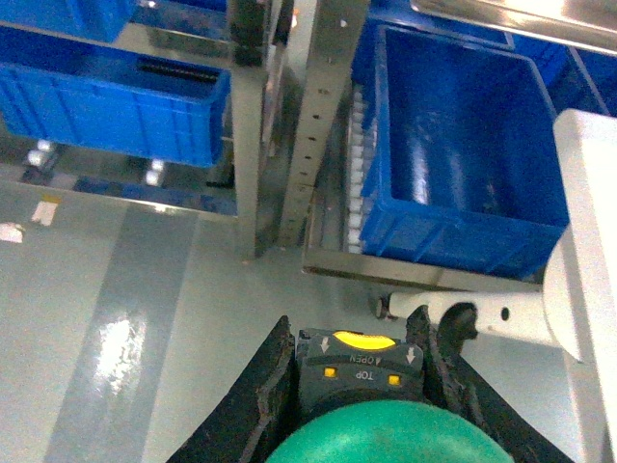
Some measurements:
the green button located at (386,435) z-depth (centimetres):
6.0
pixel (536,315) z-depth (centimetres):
40.8
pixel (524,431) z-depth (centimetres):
6.2
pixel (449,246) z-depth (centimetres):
62.9
